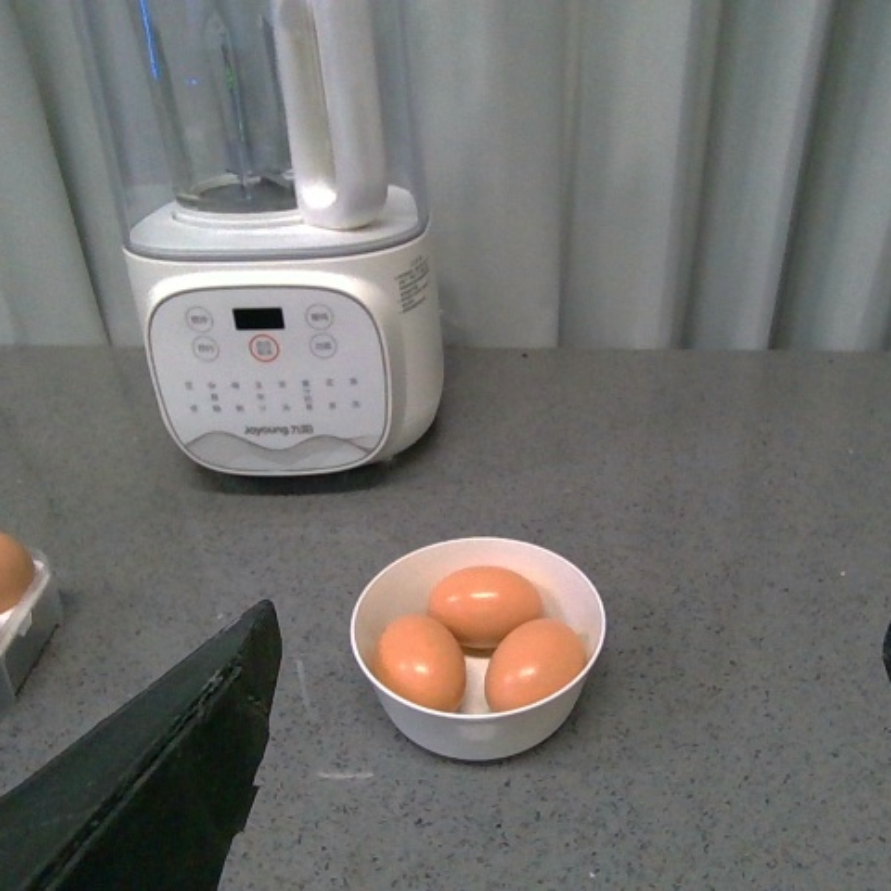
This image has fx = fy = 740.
1. In the real world, how wide is the egg at 537,658?
3.4 cm
2. Can you estimate how far the egg at 537,658 is from the bowl at 466,734?
4.5 cm
3. What's the biggest dimension of the egg at 537,658?
4.7 cm
